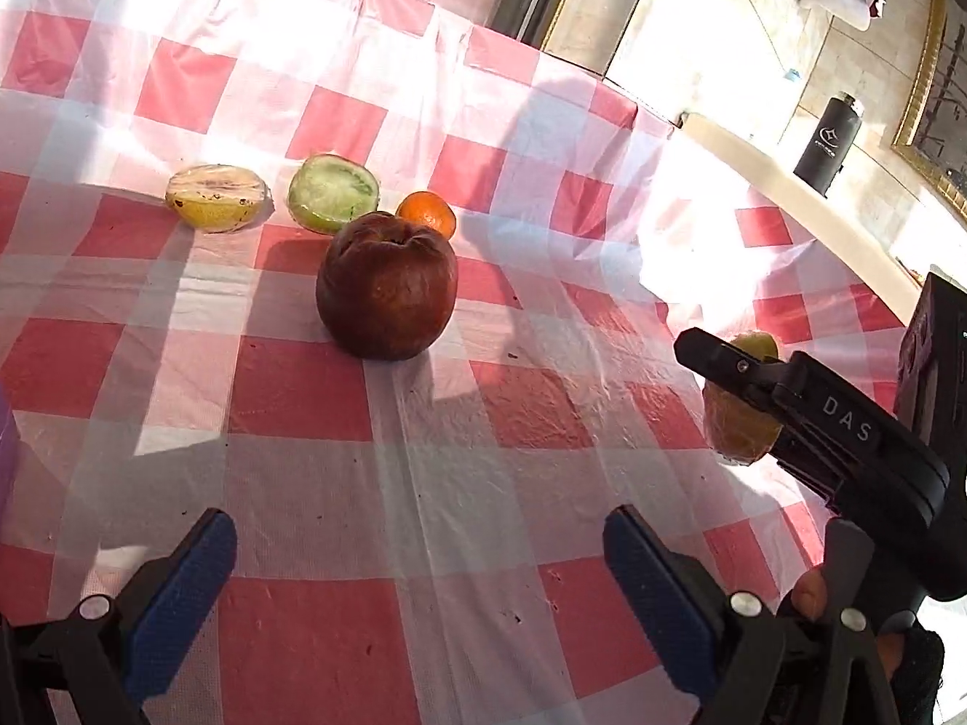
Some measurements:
grip width for the dark red apple at [388, 287] (m): 0.060
viewer distance to the red-and-white cloth at [307, 665] (m): 0.108
camera proximity the dark red apple at [388, 287] vs the orange mandarin at [427, 212]: dark red apple
